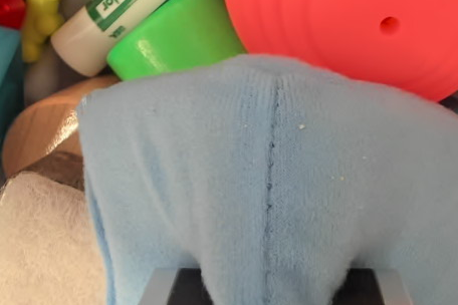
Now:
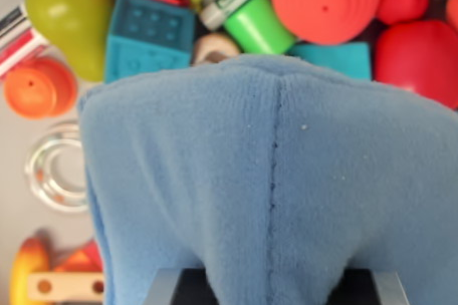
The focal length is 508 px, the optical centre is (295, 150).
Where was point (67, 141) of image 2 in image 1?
out of view
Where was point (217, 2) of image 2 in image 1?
[93, 7]
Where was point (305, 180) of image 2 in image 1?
moved
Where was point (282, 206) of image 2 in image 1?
moved
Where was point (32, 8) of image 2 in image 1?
out of view
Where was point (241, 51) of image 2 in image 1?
hidden
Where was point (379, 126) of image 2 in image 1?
moved
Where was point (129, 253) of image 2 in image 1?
moved
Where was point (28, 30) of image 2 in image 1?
out of view
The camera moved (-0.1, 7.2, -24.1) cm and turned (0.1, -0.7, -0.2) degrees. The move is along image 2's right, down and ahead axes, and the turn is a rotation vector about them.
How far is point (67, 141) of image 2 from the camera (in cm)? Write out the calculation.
Same point in image 1: out of view, so can't triangulate
Depth ≈ 44.3 cm
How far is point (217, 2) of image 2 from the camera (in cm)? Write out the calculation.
Same point in image 1: (93, 7)
Lens distortion: small
Corrected for the turn = (93, 7) rotated by (-0.1, 0.7, 0.2) degrees = (101, 8)
Disparity in x = 101 - 217 = -116 px
Pixels from centre = 101 - 295 = -194 px
Depth = (focal length · move right - pixels from centre · move ahead) / disparity = (508 · (-0.1) - (-194) · (-24.1)) / (-116) = (-50.8 - 4675.4) / (-116) = -4726.2 / (-116) = 40.7 cm
